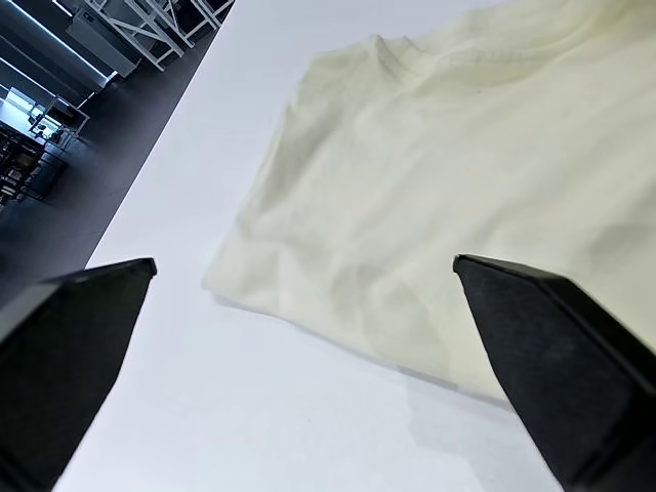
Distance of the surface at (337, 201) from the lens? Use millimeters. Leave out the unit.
240
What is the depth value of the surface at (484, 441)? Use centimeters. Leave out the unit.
12.8
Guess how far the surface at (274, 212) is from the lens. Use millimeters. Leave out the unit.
280
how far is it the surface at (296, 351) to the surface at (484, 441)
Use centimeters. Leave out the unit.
11.1
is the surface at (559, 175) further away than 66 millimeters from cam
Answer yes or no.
yes
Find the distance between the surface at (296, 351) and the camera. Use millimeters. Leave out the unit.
198
